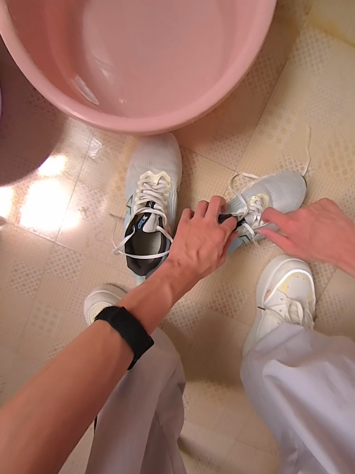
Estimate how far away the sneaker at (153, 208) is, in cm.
39.2
